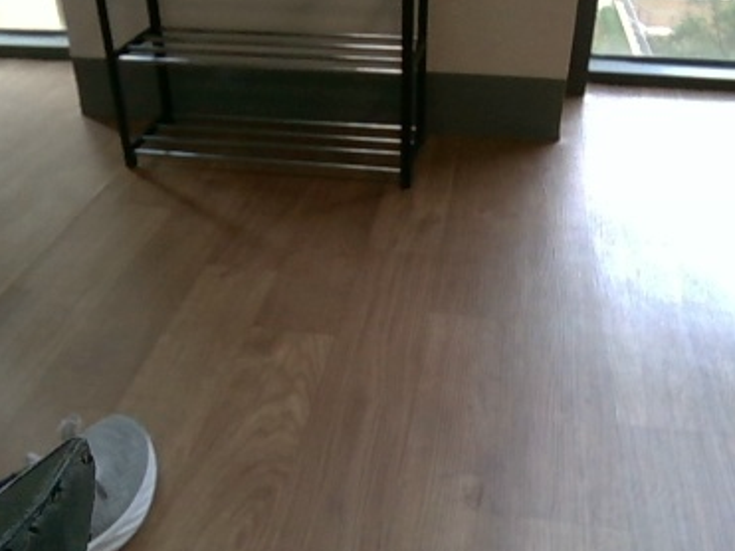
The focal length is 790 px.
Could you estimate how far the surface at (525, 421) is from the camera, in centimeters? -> 81.7 cm.
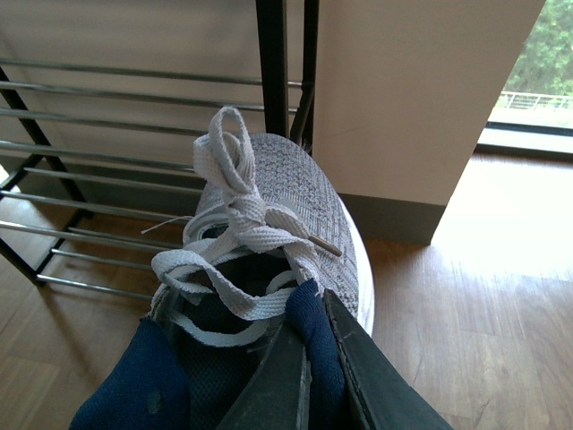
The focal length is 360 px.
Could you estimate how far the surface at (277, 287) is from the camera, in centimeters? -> 11.3 cm.
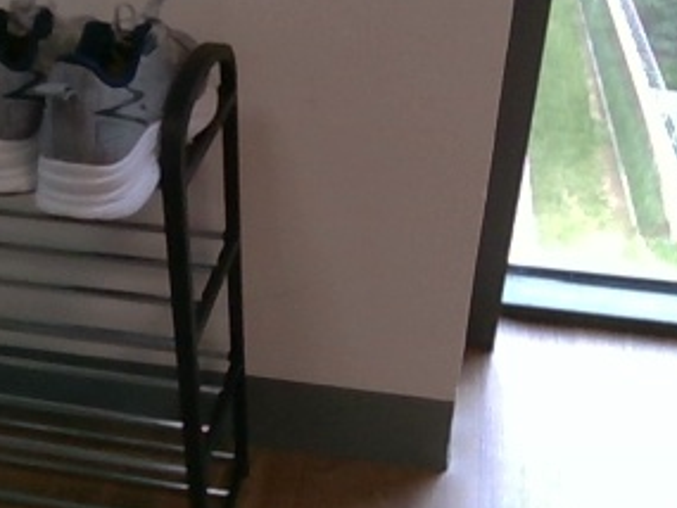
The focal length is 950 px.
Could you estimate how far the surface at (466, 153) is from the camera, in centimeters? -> 86.7 cm.
